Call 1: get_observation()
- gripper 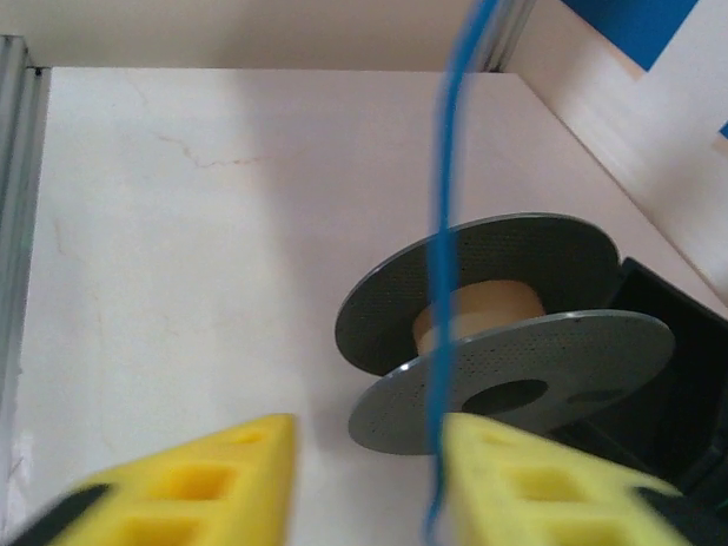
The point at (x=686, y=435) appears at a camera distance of 14.3 inches.
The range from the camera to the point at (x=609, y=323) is 8.7 inches.
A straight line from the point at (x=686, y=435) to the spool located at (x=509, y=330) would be 10.5 inches long.
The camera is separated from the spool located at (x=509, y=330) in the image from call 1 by 8.1 inches.
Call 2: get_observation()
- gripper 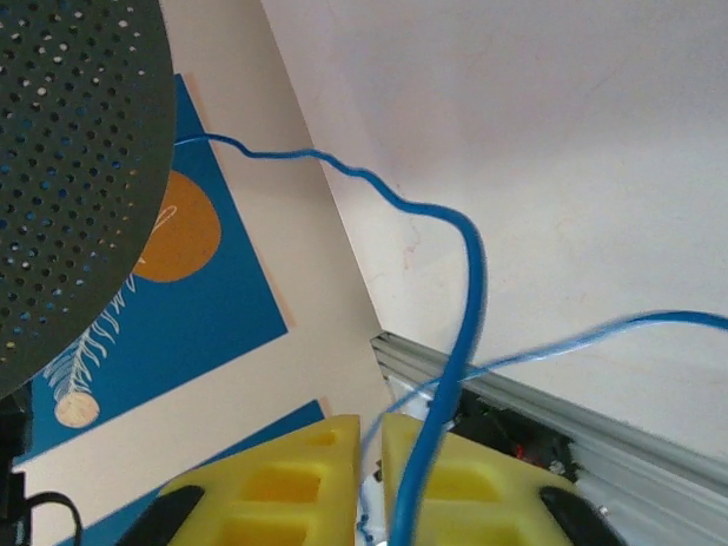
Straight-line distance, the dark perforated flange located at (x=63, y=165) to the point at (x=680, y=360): 13.5 inches.
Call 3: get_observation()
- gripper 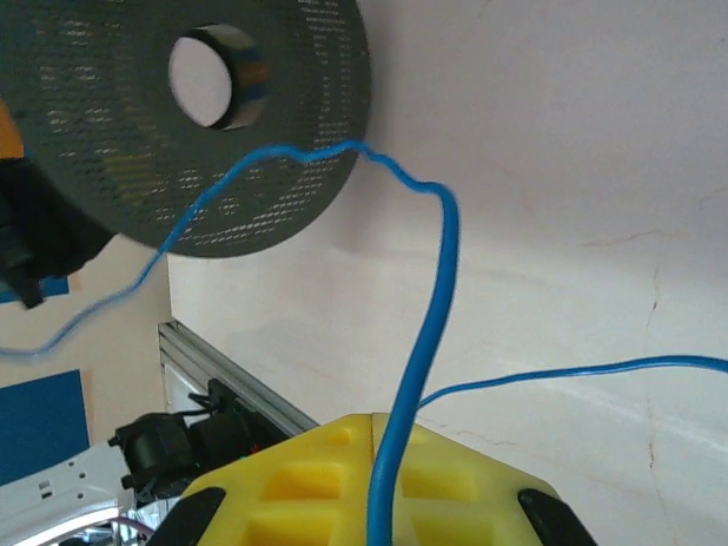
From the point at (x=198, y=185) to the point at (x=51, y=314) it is 22.7 inches.
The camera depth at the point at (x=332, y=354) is 16.7 inches.
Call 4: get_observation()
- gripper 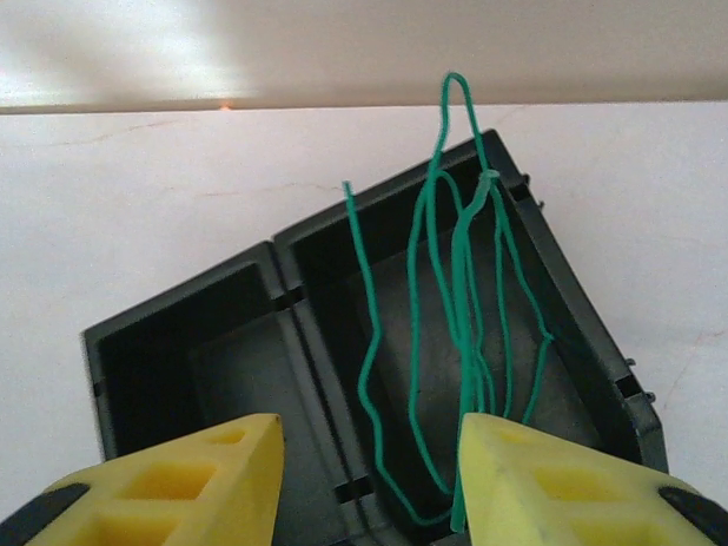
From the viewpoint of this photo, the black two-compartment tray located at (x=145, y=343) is 10.6 inches away.
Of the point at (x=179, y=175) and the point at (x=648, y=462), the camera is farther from the point at (x=179, y=175).
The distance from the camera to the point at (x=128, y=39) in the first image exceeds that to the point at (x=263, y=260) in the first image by 7.2 inches.
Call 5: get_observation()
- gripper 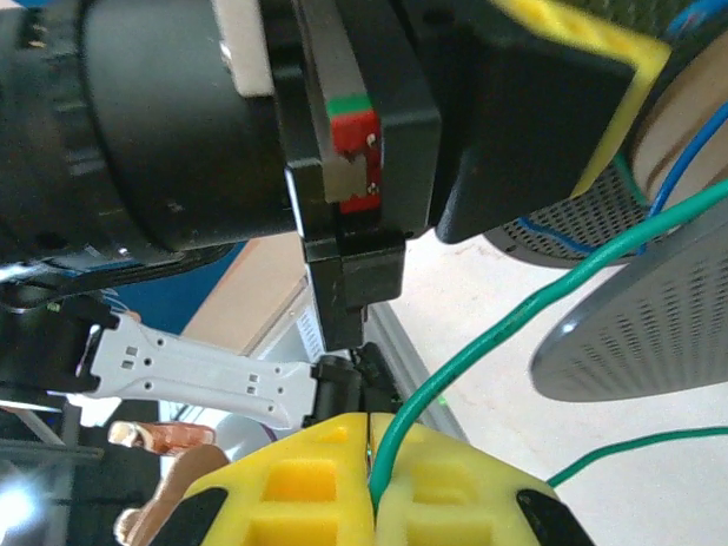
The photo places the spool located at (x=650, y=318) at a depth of 4.1 inches.
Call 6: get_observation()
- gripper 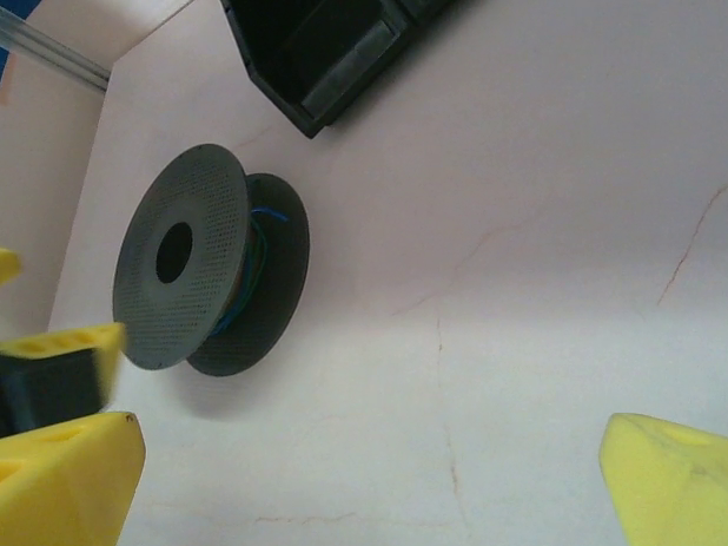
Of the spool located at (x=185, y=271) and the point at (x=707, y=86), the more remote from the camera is the spool located at (x=185, y=271).
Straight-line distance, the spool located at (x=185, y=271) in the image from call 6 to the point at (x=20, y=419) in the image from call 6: 7.6 inches.
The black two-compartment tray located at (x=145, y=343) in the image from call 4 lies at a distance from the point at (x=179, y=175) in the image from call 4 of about 5.8 inches.
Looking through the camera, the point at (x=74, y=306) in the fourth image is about 14.0 inches away.
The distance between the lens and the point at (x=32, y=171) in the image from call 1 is 18.1 inches.
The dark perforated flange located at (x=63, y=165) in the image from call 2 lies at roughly 4.9 inches from the camera.
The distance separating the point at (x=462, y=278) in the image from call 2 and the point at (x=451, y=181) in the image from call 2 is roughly 4.2 inches.
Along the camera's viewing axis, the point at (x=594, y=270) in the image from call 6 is 9.8 inches out.
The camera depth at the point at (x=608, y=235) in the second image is 11.9 inches.
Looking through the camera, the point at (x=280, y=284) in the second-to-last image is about 31.2 inches away.
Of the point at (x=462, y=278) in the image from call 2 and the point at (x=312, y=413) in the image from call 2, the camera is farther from the point at (x=312, y=413) in the image from call 2.
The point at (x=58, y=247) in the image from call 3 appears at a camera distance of 9.9 inches.
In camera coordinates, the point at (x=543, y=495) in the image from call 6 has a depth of 9.3 inches.
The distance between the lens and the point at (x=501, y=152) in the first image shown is 25.2 inches.
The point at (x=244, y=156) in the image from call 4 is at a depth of 13.5 inches.
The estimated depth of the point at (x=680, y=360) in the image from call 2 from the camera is 11.6 inches.
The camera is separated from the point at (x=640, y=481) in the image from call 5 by 14.2 inches.
